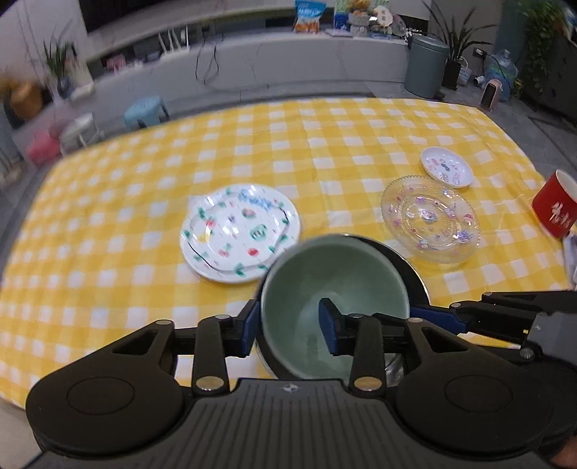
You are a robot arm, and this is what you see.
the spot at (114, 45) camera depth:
47.0 inches
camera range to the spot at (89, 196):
15.7 inches
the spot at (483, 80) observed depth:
61.5 inches
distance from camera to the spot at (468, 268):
11.3 inches
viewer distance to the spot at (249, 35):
54.1 inches
